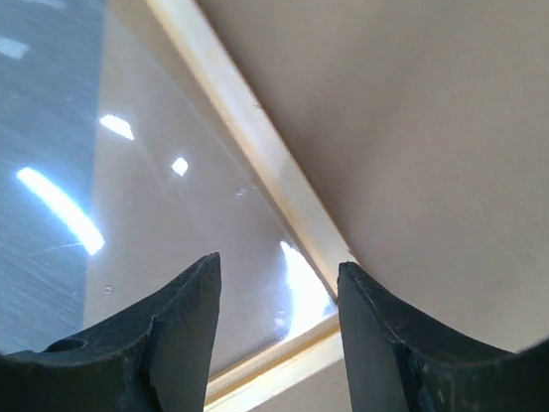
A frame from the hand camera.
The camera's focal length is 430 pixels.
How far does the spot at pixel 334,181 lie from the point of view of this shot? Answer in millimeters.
Around 232 mm.
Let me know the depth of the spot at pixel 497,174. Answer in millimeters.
Estimated at 226 mm.
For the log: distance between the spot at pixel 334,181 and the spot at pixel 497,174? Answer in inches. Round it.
Looks like 3 in.
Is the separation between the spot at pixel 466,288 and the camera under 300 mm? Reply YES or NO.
YES
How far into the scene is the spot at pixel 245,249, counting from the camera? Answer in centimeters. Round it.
The depth is 24 cm.
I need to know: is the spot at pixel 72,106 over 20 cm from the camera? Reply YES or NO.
YES
